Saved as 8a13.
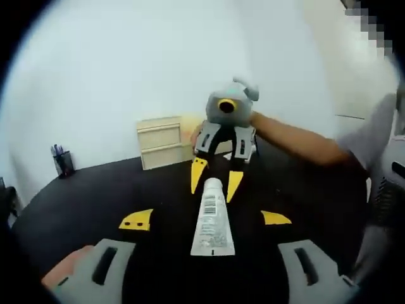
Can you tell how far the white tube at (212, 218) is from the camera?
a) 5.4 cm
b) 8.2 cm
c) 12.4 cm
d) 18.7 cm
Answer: c
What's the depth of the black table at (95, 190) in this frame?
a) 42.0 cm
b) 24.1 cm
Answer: b
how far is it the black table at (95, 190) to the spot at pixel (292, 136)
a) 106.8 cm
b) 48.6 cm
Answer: b
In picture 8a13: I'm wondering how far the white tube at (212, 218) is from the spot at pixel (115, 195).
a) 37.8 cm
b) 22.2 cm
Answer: b
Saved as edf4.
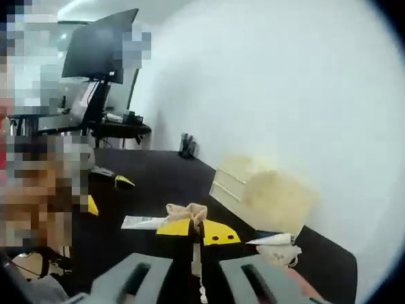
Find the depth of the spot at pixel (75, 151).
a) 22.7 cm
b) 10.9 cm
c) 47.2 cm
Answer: a
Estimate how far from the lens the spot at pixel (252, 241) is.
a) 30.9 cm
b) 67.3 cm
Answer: a
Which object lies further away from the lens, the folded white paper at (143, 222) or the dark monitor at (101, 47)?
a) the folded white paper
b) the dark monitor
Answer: b
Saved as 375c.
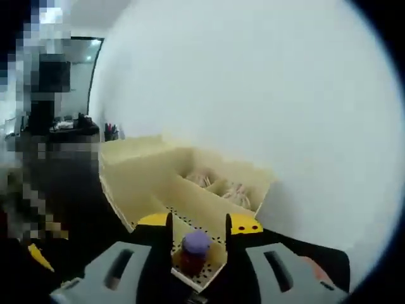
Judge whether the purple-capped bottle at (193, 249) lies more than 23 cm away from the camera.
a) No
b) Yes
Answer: a
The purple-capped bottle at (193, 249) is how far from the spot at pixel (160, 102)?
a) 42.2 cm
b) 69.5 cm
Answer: a
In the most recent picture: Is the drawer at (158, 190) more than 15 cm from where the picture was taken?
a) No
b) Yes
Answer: b
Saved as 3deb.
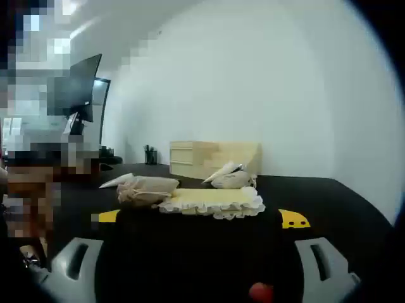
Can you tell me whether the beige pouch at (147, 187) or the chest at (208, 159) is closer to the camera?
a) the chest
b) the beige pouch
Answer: b
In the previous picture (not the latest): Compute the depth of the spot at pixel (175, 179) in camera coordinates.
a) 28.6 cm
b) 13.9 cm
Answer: a
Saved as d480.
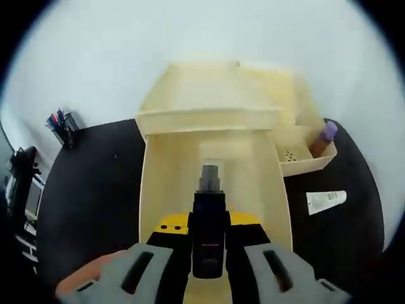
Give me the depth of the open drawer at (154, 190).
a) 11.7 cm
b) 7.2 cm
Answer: a
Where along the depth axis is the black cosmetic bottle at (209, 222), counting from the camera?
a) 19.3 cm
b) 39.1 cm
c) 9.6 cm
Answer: c
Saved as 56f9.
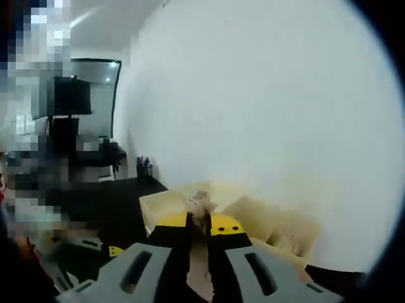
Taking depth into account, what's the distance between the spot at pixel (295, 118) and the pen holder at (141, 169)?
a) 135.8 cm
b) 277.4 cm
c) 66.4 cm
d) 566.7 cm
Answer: c
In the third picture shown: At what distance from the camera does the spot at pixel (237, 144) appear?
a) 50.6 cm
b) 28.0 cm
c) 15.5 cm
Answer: b
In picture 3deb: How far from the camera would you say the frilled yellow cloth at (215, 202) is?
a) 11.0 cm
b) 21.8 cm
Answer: b
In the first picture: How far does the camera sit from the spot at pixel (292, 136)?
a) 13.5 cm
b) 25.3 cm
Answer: b
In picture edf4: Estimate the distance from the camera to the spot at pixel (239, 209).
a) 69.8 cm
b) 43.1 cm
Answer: b
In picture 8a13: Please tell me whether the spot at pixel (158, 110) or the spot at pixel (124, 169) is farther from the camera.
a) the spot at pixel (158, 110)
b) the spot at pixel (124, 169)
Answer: a
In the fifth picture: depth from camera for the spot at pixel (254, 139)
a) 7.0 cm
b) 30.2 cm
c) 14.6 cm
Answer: c
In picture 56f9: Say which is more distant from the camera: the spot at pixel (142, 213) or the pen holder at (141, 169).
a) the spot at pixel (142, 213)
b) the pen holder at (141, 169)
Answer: b
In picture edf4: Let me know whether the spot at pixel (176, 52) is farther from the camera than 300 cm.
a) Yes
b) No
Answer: b
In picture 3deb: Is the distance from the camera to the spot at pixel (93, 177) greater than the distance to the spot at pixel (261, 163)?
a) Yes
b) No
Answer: b
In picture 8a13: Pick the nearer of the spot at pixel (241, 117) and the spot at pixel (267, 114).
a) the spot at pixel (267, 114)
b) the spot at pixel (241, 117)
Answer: b
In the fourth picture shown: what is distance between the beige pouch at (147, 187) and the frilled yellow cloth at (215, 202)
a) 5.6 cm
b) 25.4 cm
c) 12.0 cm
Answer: c
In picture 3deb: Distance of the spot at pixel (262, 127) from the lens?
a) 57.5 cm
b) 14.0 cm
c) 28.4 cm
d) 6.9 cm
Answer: a
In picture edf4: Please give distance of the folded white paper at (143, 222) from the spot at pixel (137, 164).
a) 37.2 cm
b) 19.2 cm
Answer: a
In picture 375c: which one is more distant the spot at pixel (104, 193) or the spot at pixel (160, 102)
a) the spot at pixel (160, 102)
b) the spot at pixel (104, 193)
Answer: a
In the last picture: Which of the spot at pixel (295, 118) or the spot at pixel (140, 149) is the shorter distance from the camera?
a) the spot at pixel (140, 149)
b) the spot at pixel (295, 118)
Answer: b
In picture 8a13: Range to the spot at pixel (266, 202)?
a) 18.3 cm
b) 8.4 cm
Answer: a
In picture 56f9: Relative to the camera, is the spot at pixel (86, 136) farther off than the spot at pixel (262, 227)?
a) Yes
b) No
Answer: a
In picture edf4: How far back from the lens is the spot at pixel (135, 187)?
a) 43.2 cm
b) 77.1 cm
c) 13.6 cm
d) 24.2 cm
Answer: a
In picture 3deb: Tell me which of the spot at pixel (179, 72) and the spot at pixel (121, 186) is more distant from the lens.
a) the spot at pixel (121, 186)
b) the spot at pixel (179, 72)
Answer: b
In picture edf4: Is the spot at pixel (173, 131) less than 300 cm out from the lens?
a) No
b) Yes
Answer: b
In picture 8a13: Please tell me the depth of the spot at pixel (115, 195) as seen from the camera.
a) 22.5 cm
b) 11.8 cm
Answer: a
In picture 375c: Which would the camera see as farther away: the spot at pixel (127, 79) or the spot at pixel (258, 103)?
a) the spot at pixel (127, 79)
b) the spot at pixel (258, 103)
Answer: a
